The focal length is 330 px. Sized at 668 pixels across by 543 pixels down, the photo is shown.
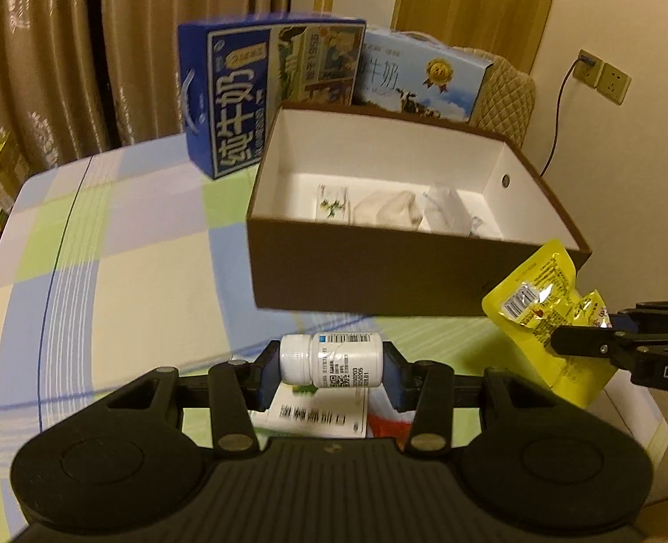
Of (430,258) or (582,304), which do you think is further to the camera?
(430,258)

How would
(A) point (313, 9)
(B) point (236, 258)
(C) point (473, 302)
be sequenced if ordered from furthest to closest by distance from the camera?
(A) point (313, 9), (B) point (236, 258), (C) point (473, 302)

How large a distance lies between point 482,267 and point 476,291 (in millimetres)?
38

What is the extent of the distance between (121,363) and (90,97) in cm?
132.5

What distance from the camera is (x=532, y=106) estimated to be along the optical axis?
75.3 cm

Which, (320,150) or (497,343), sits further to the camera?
(320,150)

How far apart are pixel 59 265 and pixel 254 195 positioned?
11.67 inches

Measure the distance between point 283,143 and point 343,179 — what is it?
0.347 feet

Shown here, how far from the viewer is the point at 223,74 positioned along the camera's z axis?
338 mm

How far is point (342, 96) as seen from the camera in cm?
51.1

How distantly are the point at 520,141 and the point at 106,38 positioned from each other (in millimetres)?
1567

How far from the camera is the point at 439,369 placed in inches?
3.88

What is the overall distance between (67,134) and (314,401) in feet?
5.147

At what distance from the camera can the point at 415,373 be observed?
0.108 m

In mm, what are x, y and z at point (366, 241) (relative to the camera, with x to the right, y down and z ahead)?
(25, -23, 250)

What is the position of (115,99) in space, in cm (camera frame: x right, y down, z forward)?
(-93.0, -73.0, 103.1)

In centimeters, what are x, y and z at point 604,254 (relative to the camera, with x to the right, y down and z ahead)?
(73.9, -4.3, 67.2)

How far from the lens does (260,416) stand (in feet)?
0.740

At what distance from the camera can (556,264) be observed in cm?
19.7

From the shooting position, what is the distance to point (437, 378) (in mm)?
92

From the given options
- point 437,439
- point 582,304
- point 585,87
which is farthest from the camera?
point 585,87

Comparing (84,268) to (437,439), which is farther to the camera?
(84,268)

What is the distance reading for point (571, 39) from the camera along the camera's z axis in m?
0.544
